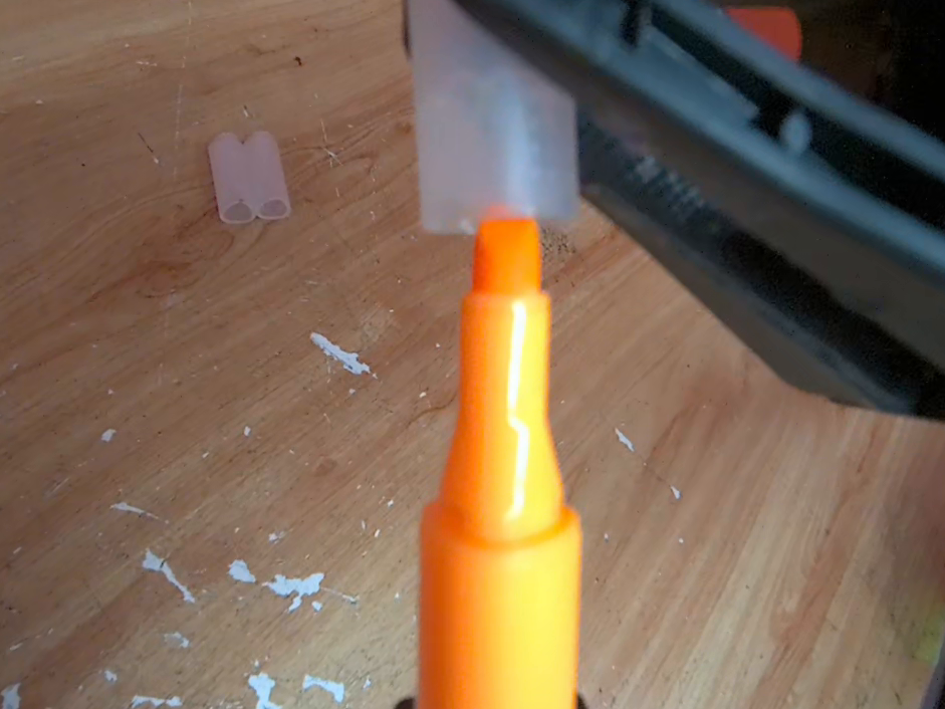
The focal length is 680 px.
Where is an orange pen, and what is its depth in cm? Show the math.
Position in the image: (501, 527)
Edges: (421, 595), (579, 599)
Size in pixels = √((579 − 421)² + (599 − 595)²) = 158 px
Physical size ≈ 1.5 cm
Distance from the camera = focal length × physical size ÷ size in pixels = 680 × 1.5 ÷ 158 = 6.5 cm
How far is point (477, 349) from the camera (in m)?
0.062
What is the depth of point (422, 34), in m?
0.063
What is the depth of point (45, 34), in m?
0.307
